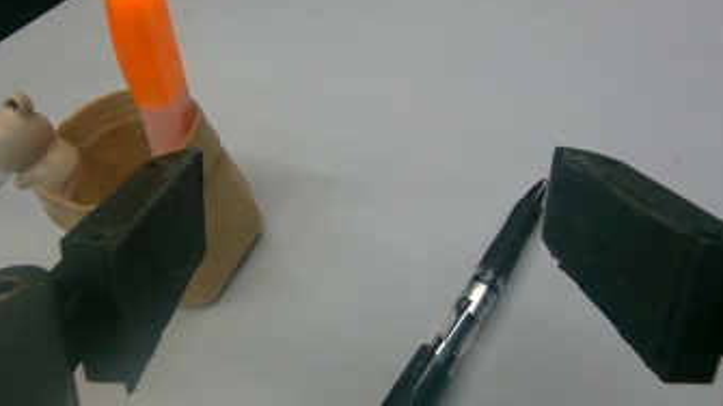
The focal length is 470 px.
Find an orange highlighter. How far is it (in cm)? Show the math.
Position in the image: (145, 48)
Endpoints: (123, 75), (179, 60)
Span in pixels = sqrt((179 - 123)^2 + (75 - 60)^2) = 58 px
Actual span ≈ 2.0 cm
Distance from the camera = focal length * actual span / span in pixels = 470 * 2.0 / 58 = 16.2 cm
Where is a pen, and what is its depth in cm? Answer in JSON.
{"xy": [428, 372], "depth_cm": 15.8}
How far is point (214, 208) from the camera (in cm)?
19.1
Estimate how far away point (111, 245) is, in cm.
6.3
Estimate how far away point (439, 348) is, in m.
0.163
